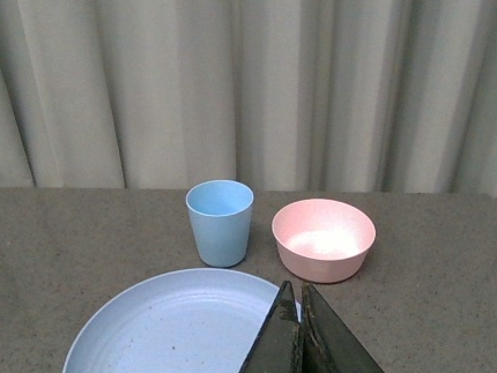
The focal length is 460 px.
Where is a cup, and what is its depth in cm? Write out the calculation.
Location: (221, 222)
Edge pixels: (191, 224), (250, 224)
Apparent span = 250 - 191 = 59 px
True span ≈ 6.5 cm
Distance from the camera = focal length · true span / apparent span = 460 · 6.5 / 59 = 50.7 cm
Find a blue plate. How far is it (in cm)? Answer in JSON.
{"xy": [142, 370], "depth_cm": 40.9}
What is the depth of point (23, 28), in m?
0.575
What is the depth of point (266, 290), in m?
0.471
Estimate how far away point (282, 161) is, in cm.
68.3
